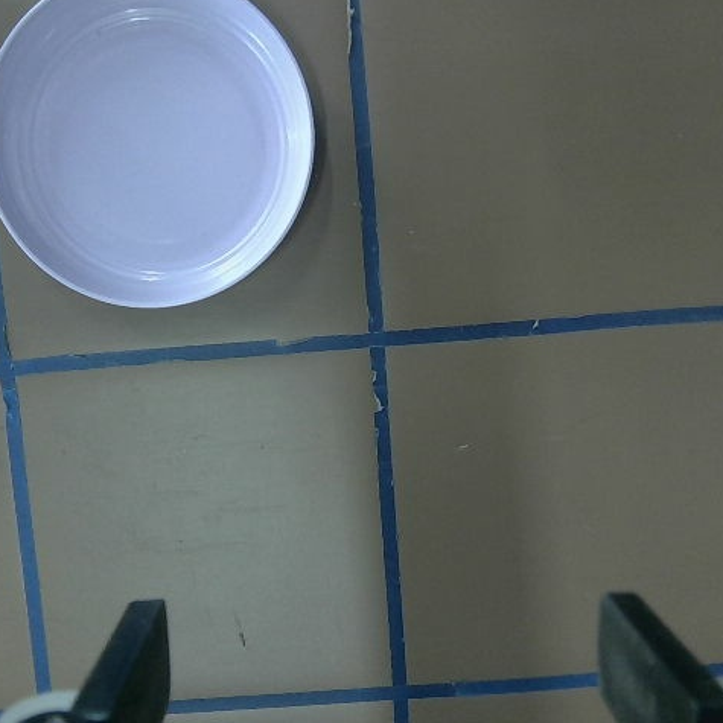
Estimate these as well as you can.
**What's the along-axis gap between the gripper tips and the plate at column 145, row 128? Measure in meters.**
0.30 meters from the fingertips.

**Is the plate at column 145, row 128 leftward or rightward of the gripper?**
Left, judging by the image.

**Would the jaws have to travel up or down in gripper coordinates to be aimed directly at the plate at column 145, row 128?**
The gripper should go up.

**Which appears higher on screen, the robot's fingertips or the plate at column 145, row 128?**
The plate at column 145, row 128 is higher in the photo.

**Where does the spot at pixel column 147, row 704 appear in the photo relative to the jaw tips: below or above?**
In the photo, the spot at pixel column 147, row 704 is below the jaw tips.

